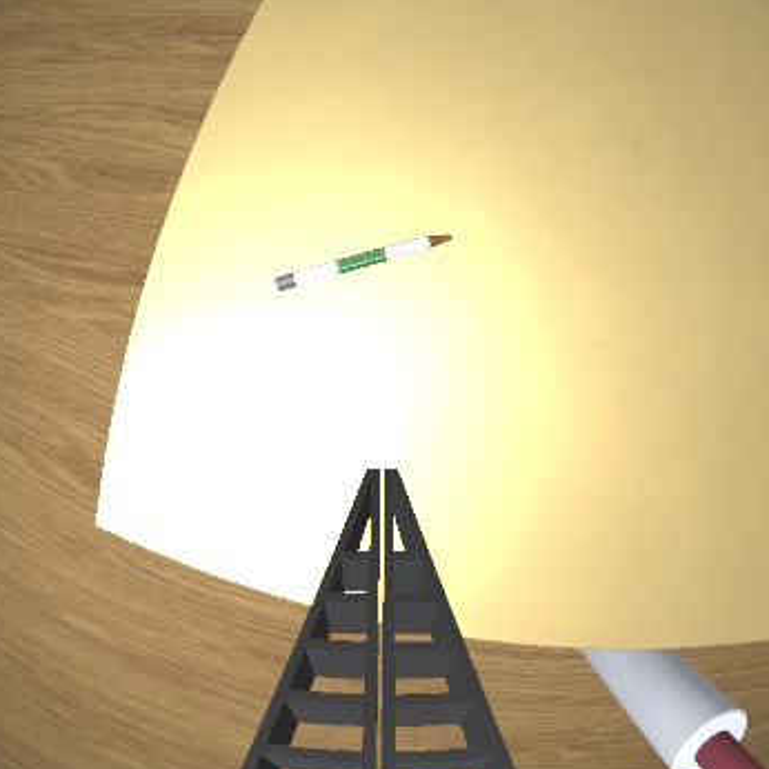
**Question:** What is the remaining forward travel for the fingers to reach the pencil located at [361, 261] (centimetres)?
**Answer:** 18.2 cm ahead.

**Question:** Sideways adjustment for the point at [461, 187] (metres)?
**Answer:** 0.052 m to the right or so.

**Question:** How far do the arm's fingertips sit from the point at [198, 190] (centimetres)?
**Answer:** Approximately 26.1 cm.

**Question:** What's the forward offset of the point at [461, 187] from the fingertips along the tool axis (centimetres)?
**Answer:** Around 22.1 cm to go.

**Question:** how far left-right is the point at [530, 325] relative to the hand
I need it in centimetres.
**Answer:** My estimate is 9.5 cm to the right.

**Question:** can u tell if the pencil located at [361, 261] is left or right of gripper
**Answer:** Pretty sure it's left.

